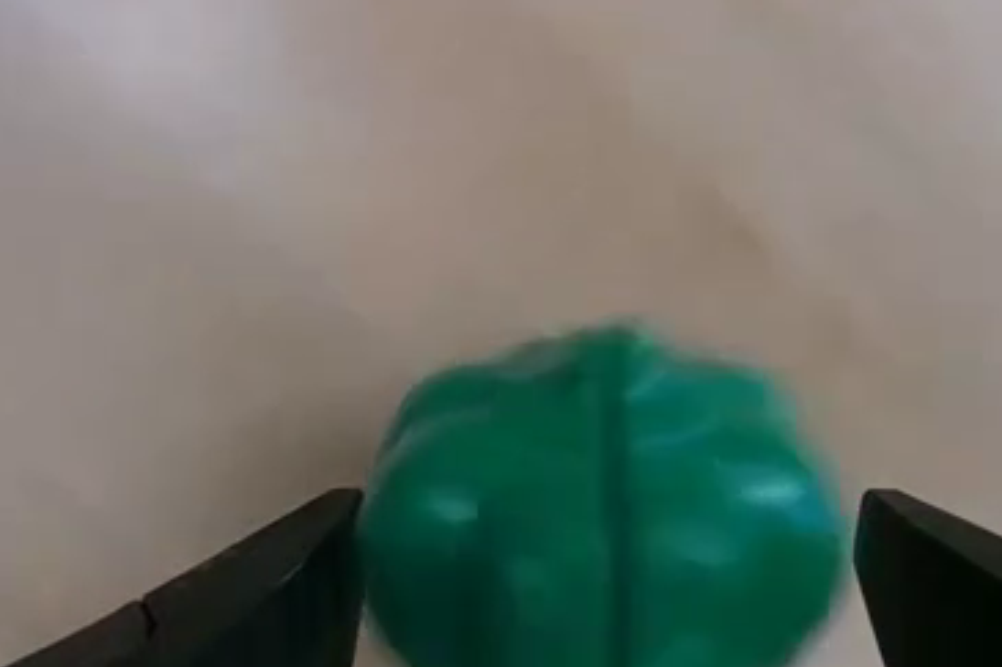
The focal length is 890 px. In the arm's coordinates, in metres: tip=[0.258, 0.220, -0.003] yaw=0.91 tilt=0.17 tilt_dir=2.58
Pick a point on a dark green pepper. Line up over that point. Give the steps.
Dark green pepper: at (599, 564)
Where the gripper would land: (631, 535)
Error right in the image ≈ -0.006 m
Error up in the image ≈ 0.007 m (measured in the arm's xy plane; from this camera angle, the point appears below the landing spot)
Image right, in the arm's axes = (cos(yaw), sin(yaw)) = (cos(0.91), sin(0.91)) = (0.614, 0.790)
Image up, in the arm's axes = (-sin(yaw), cos(yaw)) = (-0.790, 0.614)
Move = error right * image right + error up * image up = -0.006 * (0.614, 0.790) + 0.007 * (-0.790, 0.614) = (-0.009, 0.000) m
Goal = tip + move = (0.258, 0.220) + (-0.009, 0.000) = (0.249, 0.220) m
Length of the move = sqrt((-0.009)^2 + 0.000^2) = 0.009 m
Already lined up (within 0.02 m)? 0.009 < 0.02, so yes
